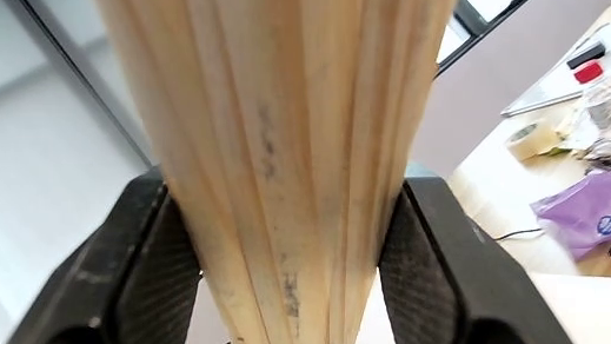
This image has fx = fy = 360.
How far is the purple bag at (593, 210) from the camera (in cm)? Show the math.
Actual size ≈ 8.6 cm
Edges: (579, 182), (609, 240)
Size in pixels = √((609 - 579)² + (240 - 182)²) = 65 px
Depth = focal length × actual size / size in pixels = 360 × 8.6 / 65 = 47.6 cm
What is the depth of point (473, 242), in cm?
6.1
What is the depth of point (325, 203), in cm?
6.6
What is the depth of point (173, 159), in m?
0.063
